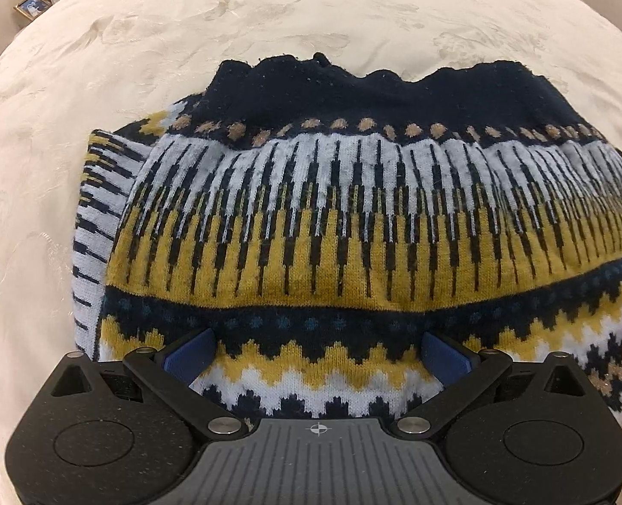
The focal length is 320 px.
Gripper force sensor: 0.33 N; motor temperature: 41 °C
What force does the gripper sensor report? The gripper force sensor reports 0.33 N.
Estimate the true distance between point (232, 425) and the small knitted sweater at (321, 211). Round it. 9 cm
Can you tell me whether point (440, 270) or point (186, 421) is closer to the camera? point (186, 421)
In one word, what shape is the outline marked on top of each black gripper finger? Oval
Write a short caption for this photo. A robot gripper hovers over a patterned knit garment lying on a cream-coloured surface.
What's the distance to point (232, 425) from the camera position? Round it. 6 cm
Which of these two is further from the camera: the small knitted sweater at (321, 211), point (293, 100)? point (293, 100)
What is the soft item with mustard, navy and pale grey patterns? It is a piece of knitted clothing or fabric, folded or laid out flat.
